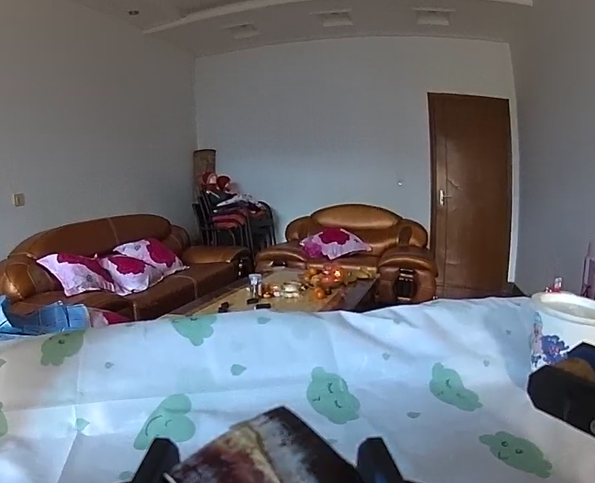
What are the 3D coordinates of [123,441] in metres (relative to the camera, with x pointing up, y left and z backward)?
(-0.152, 0.138, -0.276)

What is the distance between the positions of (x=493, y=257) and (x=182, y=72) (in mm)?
3965

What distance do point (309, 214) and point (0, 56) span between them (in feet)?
10.969

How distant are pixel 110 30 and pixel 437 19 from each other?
10.040 feet

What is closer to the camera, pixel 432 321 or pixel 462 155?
pixel 432 321

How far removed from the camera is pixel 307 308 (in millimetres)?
1787

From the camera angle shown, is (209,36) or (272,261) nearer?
(272,261)

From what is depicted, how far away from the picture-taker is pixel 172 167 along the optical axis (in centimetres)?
424.4

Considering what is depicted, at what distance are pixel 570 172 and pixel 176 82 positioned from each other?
3.954 m

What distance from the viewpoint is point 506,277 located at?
4.040m

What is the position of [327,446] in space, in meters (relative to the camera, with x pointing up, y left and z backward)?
(-0.047, -0.008, -0.088)

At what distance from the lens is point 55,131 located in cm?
274.3

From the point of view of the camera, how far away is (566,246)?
2.742 m

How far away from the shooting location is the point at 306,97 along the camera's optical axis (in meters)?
4.382

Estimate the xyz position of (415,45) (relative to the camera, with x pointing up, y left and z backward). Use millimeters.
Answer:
(2200, -1276, -4041)

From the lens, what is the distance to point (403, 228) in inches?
149.45

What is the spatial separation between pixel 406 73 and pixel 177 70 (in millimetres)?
2483

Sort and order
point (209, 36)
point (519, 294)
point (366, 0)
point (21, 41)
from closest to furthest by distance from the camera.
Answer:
point (21, 41), point (366, 0), point (519, 294), point (209, 36)

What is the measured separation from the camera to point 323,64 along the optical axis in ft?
14.123

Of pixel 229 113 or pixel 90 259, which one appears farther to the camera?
pixel 229 113

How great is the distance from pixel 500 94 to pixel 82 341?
4.587m

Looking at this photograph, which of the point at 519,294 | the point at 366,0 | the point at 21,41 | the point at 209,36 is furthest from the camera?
the point at 209,36

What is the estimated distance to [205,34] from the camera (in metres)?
3.997
